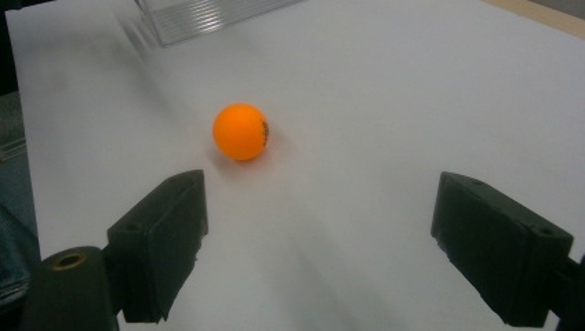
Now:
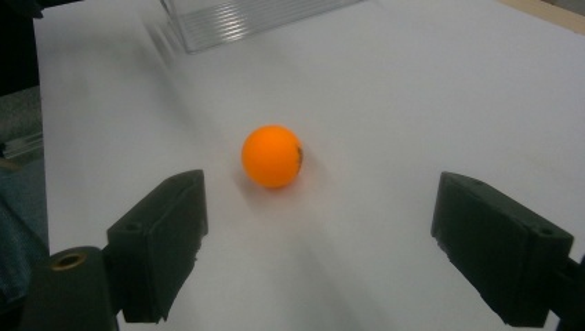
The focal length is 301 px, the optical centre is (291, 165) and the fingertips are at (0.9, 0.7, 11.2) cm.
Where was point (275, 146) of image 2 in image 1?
[242, 121]
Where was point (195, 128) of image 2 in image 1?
[172, 114]
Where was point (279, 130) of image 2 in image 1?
[246, 107]
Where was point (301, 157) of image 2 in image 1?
[267, 130]
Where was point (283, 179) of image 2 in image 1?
[252, 152]
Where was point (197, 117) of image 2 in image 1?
[174, 105]
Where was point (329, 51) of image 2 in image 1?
[296, 40]
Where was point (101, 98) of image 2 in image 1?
[80, 91]
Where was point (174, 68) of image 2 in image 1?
[150, 60]
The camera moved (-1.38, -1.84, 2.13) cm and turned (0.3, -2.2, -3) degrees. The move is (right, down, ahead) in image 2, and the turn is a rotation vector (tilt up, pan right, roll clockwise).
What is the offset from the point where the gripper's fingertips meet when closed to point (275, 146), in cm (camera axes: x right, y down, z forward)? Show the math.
Same point in image 1: (242, 121)
Lens distortion: small
With the camera's turn undone = (242, 121) rotated by (-0.3, 2.2, 3) degrees = (256, 121)
Shift in y = 121 - 146 = -25 px
Pixels from centre = 121 - 165 = -44 px
Depth = (focal length · move down - pixels from centre · move ahead) / shift = (301 · (-1.84) - (-44) · 2.13) / (-25) = (-553.84 - (-93.72)) / (-25) = -460.12 / (-25) = 18.4 cm
Right of the camera = (x - centre x) · depth / focal length = (275 - 291) · 18.4 / 301 = -1.0 cm
Down from the camera = (y - centre y) · depth / focal length = (146 - 165) · 18.4 / 301 = -1.2 cm
From the fingertips = (right, down, depth) - fingertips = (-1.0, -1.2, 18.4) - (0.9, 0.7, 11.2) = (-1.9, -1.9, 7.2) cm
Between the fingers? no
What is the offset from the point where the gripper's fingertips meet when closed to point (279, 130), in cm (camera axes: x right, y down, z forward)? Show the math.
Same point in image 1: (246, 107)
Lens distortion: small
With the camera's turn undone = (246, 107) rotated by (-0.3, 2.2, 3) degrees = (261, 107)
Shift in y = 107 - 130 = -23 px
Pixels from centre = 107 - 165 = -58 px
Depth = (focal length · move down - pixels from centre · move ahead) / shift = (301 · (-1.84) - (-58) · 2.13) / (-23) = (-553.84 - (-123.54)) / (-23) = -430.3 / (-23) = 18.7 cm
Right of the camera = (x - centre x) · depth / focal length = (279 - 291) · 18.7 / 301 = -0.7 cm
Down from the camera = (y - centre y) · depth / focal length = (130 - 165) · 18.7 / 301 = -2.2 cm
From the fingertips = (right, down, depth) - fingertips = (-0.7, -2.2, 18.7) - (0.9, 0.7, 11.2) = (-1.6, -2.9, 7.5) cm
Between the fingers? no
